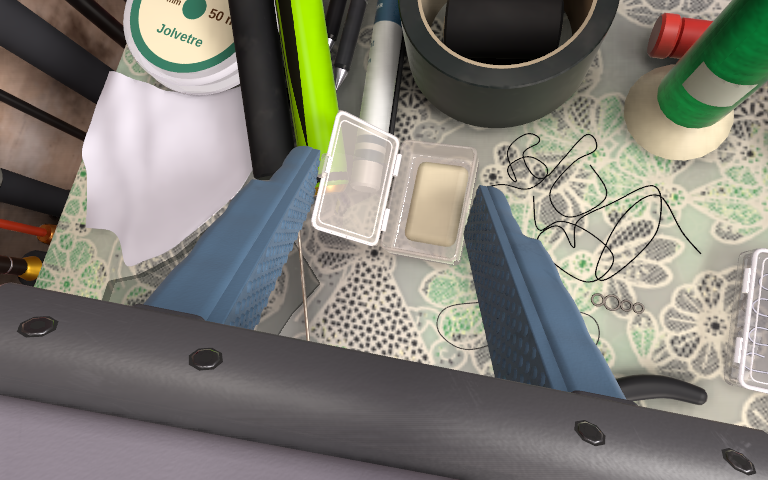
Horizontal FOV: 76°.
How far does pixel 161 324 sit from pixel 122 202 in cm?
21.6

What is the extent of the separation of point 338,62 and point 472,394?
20.9cm

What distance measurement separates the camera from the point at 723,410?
20.3 cm

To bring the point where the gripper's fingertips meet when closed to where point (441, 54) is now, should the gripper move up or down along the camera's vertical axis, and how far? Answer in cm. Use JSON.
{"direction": "up", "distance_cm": 5.7}

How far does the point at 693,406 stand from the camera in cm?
20.5

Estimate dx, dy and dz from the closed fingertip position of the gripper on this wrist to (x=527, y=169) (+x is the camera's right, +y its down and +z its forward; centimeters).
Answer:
(6.4, -1.4, 2.5)

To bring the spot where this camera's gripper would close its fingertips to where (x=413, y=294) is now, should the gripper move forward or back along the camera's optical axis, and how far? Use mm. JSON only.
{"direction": "forward", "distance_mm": 23}

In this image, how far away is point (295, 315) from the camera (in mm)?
237

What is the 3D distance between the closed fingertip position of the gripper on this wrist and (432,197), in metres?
0.023

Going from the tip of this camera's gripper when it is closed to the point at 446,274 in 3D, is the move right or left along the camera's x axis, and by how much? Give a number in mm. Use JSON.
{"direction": "right", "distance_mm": 25}

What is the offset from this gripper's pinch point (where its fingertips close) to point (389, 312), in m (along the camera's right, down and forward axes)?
(-0.002, 0.054, 0.023)

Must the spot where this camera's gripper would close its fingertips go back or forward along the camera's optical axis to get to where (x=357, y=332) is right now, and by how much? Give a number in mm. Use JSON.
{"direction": "forward", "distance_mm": 24}

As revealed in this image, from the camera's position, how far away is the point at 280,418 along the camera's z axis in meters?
0.065

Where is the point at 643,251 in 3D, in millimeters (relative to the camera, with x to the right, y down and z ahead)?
(116, 5, 218)

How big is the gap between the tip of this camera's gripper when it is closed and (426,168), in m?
0.027

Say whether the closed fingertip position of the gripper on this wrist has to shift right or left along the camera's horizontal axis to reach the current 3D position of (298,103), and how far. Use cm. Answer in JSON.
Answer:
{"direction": "left", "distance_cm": 4.4}

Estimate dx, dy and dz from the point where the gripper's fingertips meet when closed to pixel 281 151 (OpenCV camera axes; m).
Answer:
(-0.053, -0.022, 0.023)

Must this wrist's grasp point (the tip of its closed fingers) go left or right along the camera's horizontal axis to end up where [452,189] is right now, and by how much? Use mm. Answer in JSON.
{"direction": "right", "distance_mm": 26}

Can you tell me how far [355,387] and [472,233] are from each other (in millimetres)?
132

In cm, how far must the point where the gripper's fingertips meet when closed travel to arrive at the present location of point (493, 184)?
5.5
